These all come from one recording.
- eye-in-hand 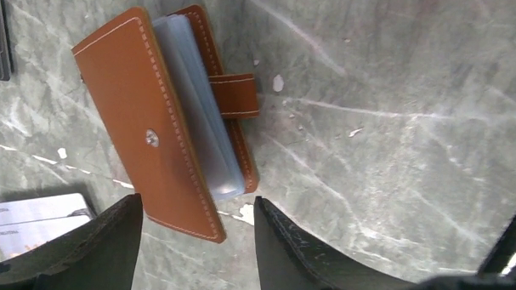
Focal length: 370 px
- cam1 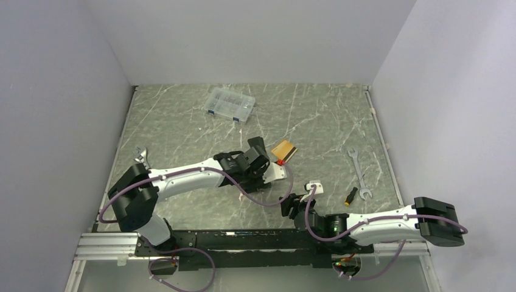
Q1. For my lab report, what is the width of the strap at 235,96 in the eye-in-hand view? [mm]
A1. 21

